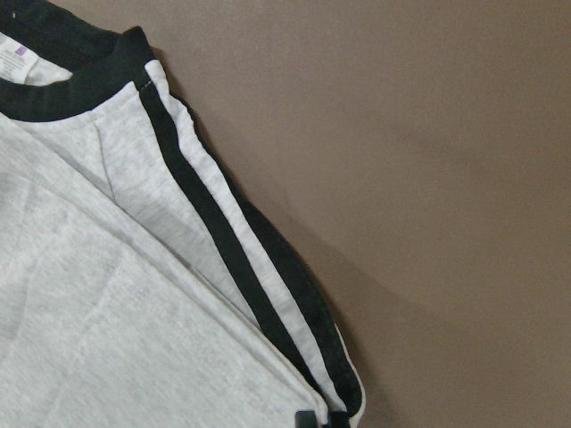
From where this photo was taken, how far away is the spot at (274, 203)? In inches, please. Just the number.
7.8
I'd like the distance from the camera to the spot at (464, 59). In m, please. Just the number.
0.175
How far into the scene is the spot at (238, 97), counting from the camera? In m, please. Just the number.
0.202
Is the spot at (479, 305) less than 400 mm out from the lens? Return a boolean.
True
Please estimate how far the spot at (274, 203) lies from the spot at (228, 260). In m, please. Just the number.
0.036
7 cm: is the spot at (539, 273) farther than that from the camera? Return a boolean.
True
